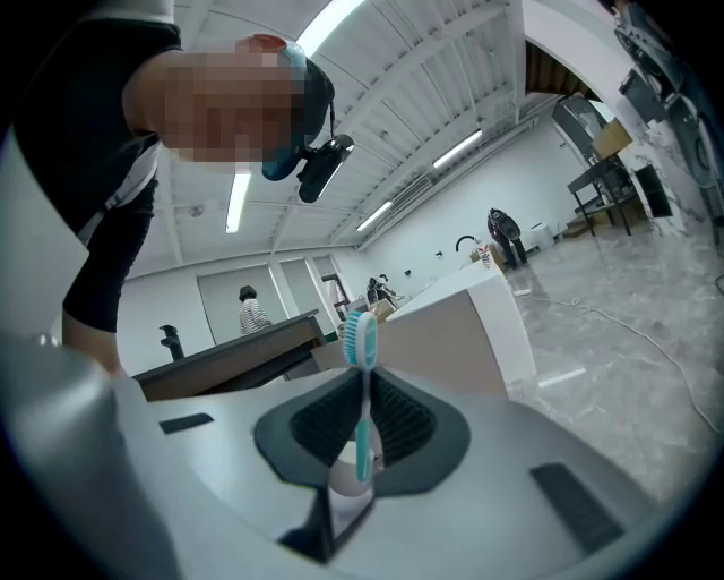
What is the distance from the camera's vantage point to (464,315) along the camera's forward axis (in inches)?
7.93

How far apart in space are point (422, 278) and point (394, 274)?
37.90 inches

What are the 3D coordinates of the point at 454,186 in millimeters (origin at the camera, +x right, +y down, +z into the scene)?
(2231, -2559, 3776)

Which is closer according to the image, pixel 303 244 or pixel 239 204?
pixel 239 204

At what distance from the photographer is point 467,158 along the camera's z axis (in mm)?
3289

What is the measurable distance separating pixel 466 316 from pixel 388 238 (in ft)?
17.657

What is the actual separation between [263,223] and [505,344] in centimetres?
374.9

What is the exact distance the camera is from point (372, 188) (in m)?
3.485

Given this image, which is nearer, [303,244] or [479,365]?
[479,365]

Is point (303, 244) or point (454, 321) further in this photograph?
point (303, 244)

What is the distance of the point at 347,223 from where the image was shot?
167.82 inches

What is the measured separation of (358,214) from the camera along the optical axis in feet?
12.532

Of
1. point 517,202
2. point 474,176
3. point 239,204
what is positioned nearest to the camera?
point 239,204

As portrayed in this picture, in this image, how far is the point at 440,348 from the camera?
22.4cm

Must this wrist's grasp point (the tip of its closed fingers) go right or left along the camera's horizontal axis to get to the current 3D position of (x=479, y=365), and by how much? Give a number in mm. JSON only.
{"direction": "right", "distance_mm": 159}

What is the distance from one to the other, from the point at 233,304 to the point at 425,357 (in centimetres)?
374.2

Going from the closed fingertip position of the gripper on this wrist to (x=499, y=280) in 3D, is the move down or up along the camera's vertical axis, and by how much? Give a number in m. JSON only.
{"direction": "up", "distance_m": 0.076}

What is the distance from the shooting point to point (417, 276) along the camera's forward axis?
5.023m

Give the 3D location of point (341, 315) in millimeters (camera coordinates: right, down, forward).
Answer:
(-746, 841, 4725)

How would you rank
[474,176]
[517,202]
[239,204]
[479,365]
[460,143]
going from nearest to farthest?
[479,365], [239,204], [460,143], [517,202], [474,176]

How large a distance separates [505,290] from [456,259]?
4048 mm

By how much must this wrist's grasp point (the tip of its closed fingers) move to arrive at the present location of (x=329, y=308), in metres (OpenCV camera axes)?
(-0.962, 0.539, 4.183)

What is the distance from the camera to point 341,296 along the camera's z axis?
5076 millimetres

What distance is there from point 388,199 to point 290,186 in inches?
103.73

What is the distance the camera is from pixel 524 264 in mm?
2621

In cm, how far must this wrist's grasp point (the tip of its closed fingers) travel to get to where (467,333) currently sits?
16.8

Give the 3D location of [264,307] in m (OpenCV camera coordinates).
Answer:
(-2.166, 0.460, 3.245)
